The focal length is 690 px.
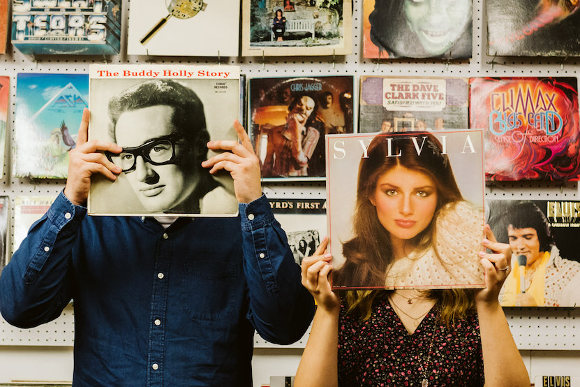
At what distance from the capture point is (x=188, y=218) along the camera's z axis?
1690mm

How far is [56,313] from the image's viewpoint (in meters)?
1.67

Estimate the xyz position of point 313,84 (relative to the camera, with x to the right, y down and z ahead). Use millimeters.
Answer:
(91, -426, 2745)

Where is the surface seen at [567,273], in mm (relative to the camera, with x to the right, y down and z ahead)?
(1062, 306, 2619)

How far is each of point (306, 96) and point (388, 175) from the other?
128cm

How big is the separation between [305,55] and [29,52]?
1094 mm

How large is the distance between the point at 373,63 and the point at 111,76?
1.43 m

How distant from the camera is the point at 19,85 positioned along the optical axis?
2.78 metres

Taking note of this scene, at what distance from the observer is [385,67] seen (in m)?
2.76

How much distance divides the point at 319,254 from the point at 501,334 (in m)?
0.43

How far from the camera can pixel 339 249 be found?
59.1 inches

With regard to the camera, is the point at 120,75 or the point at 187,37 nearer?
the point at 120,75

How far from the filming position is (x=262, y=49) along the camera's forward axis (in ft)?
9.01

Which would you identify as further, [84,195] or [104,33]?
[104,33]

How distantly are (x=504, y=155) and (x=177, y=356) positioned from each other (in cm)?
164

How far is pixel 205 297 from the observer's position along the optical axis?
160 cm

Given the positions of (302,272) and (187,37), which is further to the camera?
(187,37)

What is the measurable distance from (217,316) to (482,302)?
60cm

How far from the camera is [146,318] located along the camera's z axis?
5.19 feet

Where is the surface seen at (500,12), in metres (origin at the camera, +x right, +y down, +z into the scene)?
(0.82, -0.70, 2.73)

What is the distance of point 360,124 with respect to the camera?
273cm
